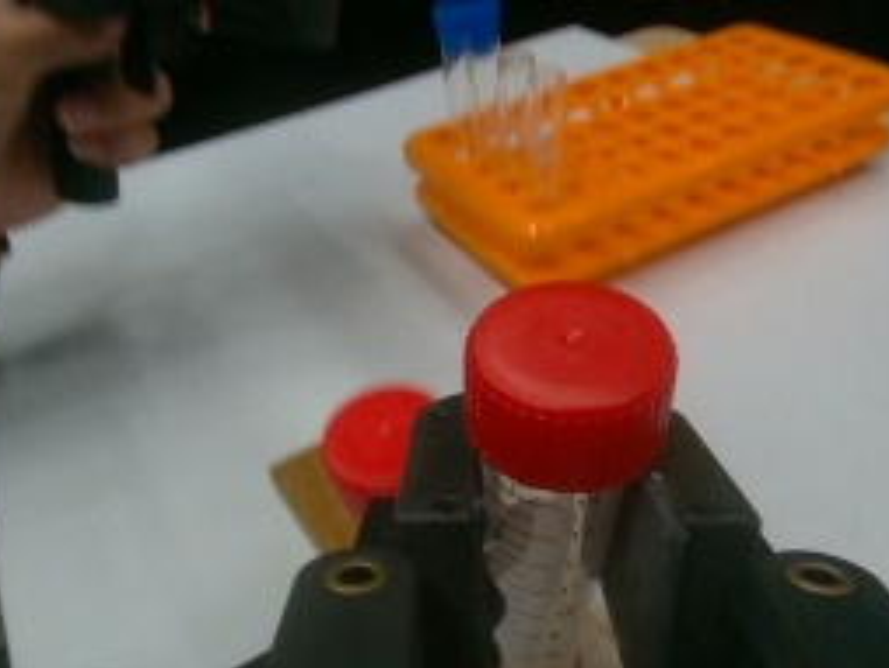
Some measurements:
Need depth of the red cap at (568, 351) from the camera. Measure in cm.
About 7.9 centimetres.
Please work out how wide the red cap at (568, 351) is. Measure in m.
Close to 0.020 metres.
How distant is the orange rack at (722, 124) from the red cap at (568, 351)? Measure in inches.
Looks like 13.6 inches.
